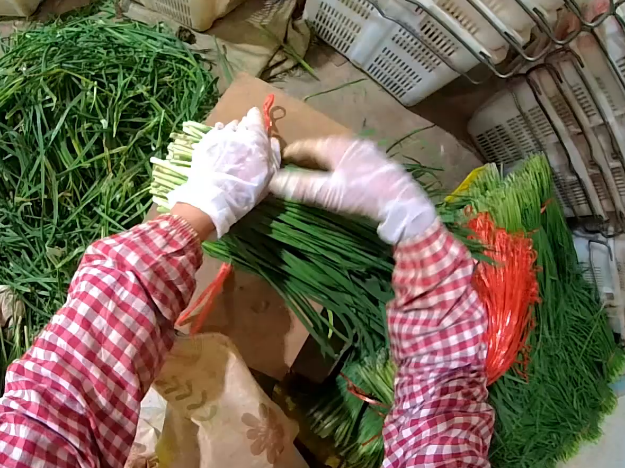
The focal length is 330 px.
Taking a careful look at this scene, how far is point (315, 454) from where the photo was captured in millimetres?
692

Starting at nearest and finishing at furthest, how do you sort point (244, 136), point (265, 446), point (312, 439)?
point (265, 446) < point (244, 136) < point (312, 439)

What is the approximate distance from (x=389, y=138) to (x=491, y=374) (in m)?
0.614

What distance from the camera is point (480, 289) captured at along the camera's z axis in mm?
541

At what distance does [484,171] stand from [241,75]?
74.9cm

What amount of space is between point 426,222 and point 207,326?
285 mm

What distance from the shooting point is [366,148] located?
0.287 m

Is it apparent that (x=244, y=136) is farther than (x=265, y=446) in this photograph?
Yes

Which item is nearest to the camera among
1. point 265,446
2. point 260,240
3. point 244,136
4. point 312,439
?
point 265,446

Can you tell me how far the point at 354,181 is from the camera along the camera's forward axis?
0.271m

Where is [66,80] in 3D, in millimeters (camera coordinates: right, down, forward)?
(-439, -300, 426)

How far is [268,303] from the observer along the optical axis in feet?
1.359

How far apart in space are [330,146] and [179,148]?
176 millimetres

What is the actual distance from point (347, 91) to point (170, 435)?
0.827 metres

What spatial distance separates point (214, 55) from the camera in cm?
67.3

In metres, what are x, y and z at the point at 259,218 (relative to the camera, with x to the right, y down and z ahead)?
(-0.056, -0.016, 0.344)

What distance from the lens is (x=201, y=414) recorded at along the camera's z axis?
9.39 inches

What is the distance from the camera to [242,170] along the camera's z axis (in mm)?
304

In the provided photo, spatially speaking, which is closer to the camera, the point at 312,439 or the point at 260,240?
the point at 260,240

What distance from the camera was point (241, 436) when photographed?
0.244m

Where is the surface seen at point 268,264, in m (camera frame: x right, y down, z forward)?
(-0.052, 0.036, 0.385)

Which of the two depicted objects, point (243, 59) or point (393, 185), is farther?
point (243, 59)

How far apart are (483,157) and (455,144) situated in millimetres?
144
